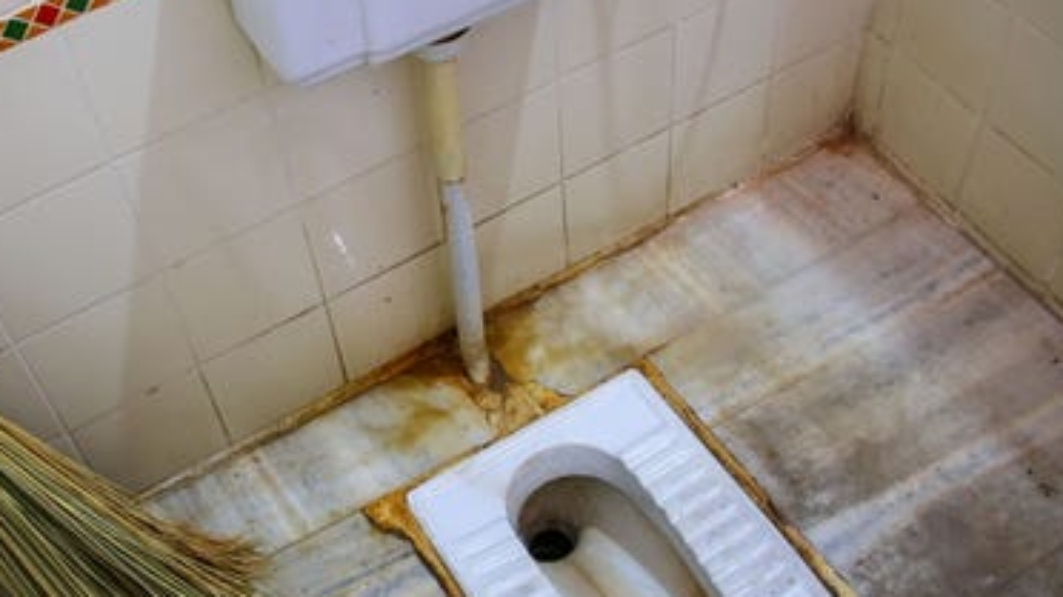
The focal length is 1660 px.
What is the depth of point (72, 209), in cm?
173.9
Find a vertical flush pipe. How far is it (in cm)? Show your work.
Location: (455, 195)
Edge pixels: (435, 44), (478, 381)
Span in the image = sqrt((478 - 435)^2 + (381 - 44)^2) = 340 px
True span ≈ 38.4 cm
Distance from the camera = focal length * true span / span in the image = 1660 * 38.4 / 340 = 187.5 cm
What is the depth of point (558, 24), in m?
1.932
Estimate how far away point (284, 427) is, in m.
2.175
